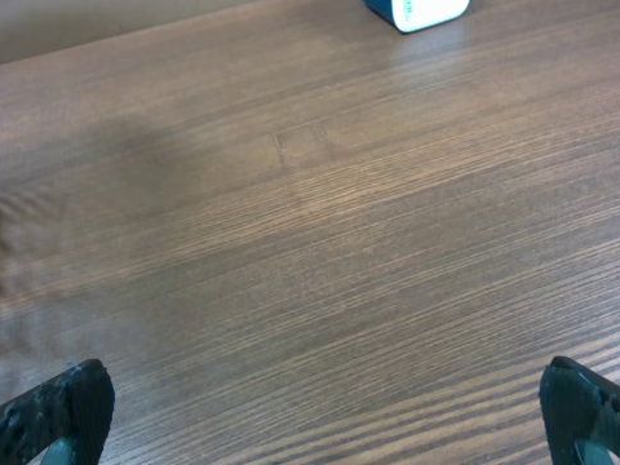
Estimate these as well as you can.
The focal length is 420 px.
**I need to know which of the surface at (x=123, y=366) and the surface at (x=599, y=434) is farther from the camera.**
surface at (x=123, y=366)

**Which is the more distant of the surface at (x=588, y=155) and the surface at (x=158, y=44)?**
surface at (x=158, y=44)

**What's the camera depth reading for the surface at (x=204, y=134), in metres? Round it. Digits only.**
0.35

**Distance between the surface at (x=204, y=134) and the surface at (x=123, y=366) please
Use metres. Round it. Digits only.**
0.20

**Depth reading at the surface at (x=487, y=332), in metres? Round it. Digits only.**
0.20

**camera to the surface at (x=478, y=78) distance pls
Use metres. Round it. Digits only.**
0.35

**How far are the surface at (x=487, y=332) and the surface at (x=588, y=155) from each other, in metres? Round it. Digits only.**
0.16

